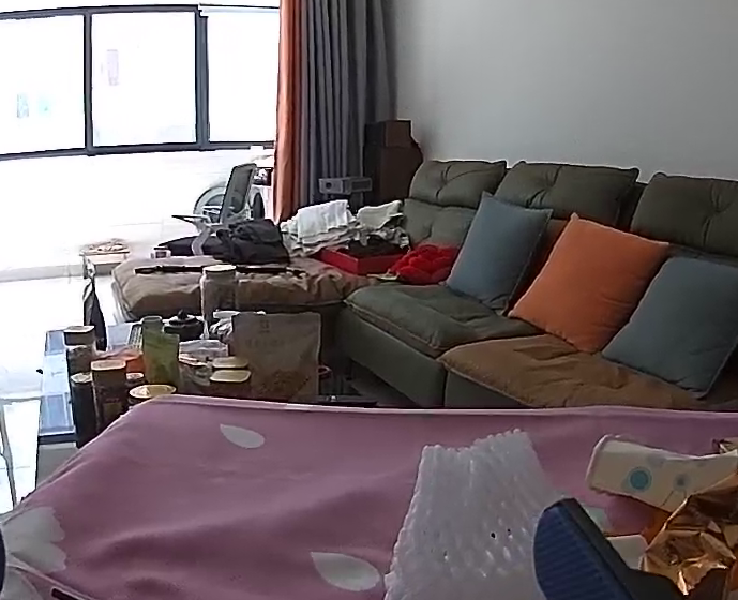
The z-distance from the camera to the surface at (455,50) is 3.05m.
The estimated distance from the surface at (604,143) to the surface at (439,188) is 0.82m.
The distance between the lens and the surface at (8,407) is 2.17m.
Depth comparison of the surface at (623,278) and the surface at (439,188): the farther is the surface at (439,188).
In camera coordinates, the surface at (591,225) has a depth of 1.86m.
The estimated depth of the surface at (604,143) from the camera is 2.22m.
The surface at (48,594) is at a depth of 0.23m.
